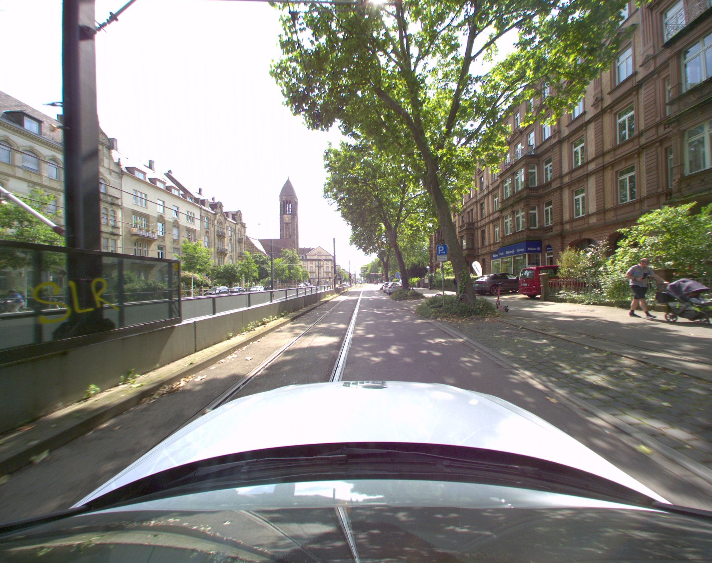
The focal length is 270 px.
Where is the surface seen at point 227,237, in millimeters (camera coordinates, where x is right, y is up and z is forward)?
(-29990, 9442, 59973)

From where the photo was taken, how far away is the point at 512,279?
69.9ft

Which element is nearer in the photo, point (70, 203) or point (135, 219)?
point (70, 203)

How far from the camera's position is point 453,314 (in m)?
10.4

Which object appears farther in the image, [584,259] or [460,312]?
[584,259]

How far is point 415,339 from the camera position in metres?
7.05

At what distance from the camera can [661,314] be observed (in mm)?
7704

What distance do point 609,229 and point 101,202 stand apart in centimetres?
2436

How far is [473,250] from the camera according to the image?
38021 mm

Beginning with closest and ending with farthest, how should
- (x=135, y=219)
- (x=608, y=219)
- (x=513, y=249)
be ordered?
1. (x=608, y=219)
2. (x=513, y=249)
3. (x=135, y=219)

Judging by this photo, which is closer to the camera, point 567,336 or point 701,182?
point 567,336

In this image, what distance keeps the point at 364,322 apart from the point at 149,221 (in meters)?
42.3

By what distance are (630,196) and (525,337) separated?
19122 millimetres

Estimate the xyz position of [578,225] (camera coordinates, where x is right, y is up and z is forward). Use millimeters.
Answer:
(16371, 4029, 20101)

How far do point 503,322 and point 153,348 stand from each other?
362 inches

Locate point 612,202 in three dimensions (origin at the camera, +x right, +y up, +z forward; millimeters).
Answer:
(16271, 4929, 17259)

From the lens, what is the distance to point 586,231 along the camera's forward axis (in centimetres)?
1927

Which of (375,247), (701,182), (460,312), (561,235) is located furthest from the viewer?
(375,247)

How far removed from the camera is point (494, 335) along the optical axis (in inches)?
280

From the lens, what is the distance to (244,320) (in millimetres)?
7804

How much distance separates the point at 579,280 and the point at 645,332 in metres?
10.8

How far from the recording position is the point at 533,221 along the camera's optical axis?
25.7 m

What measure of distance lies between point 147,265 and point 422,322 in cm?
4195
